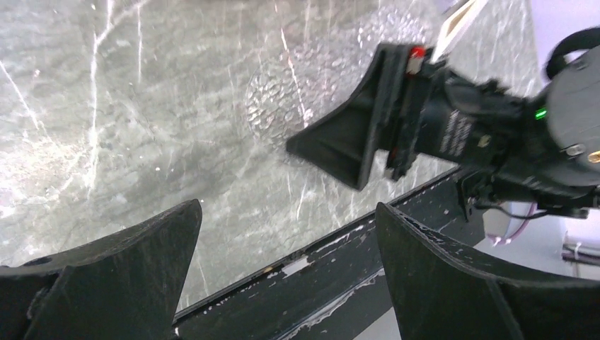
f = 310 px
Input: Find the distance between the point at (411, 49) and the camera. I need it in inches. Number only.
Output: 7.5
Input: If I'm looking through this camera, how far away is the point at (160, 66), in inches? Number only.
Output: 9.7
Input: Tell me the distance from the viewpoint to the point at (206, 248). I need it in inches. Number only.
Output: 10.4
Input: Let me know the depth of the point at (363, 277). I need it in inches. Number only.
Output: 14.1
